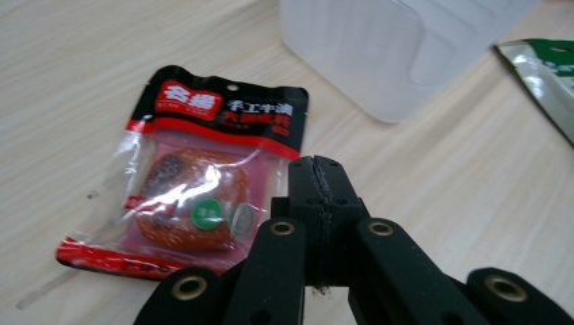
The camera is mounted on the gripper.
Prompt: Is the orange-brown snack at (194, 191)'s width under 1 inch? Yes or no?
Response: no

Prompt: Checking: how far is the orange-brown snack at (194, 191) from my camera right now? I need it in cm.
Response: Depth: 16.5 centimeters.

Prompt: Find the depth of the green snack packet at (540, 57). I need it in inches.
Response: Estimated at 10.2 inches.

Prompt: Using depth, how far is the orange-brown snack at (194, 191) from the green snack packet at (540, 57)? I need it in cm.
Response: Straight line: 31.4 centimeters.

